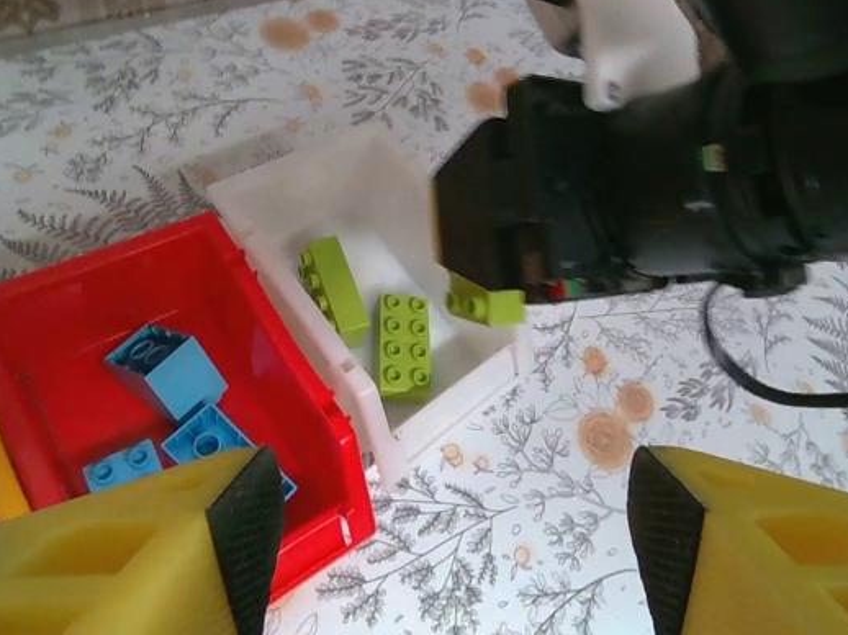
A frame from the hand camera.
> Based on this photo, does the white bin located at <354, 185> appear right of the end effector? Answer yes or no.
No
> Which direction, right or left, would a robot push the white bin located at <354, 185> to get it to the hollow-bottomed blue plastic brick located at <208, 431>?
left
> Based on this photo, does the end effector appear left of the red plastic bin located at <38, 331>? Answer yes or no.
No
> Down or up in the picture: which way must the white bin located at <354, 185> go to end up at the hollow-bottomed blue plastic brick located at <208, 431>?
down
> With respect to the picture, does the white bin located at <354, 185> head down or up to reach the red plastic bin located at <38, 331>?
down
